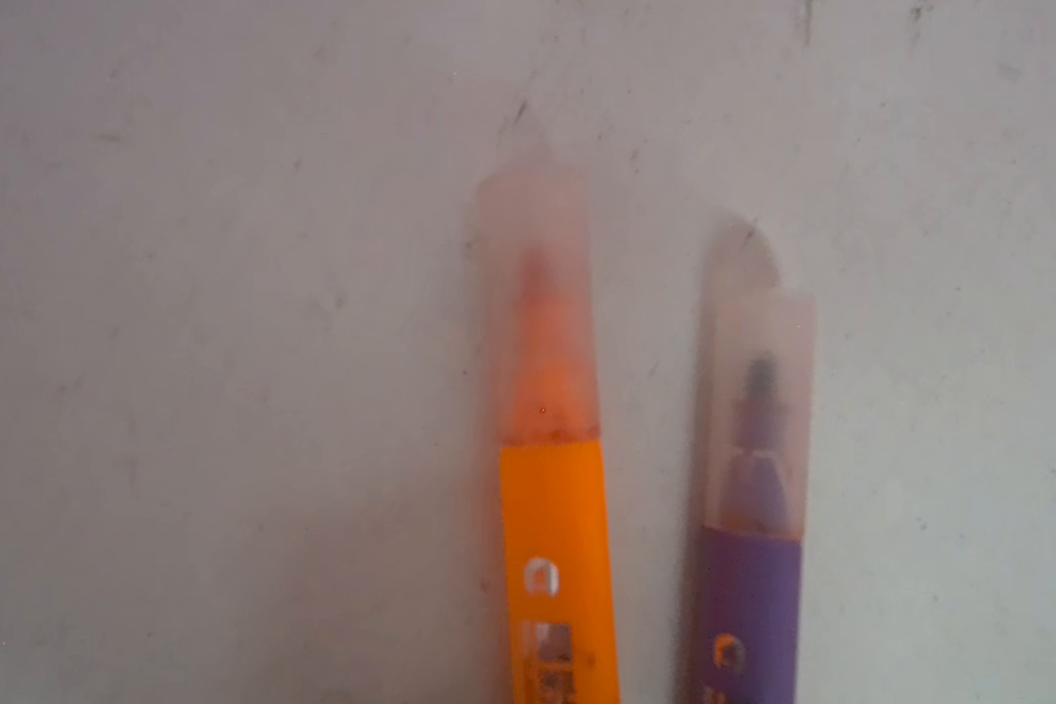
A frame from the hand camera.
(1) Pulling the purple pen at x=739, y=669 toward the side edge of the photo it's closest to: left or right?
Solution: right
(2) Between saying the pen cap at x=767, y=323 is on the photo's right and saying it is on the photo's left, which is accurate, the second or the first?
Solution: the first
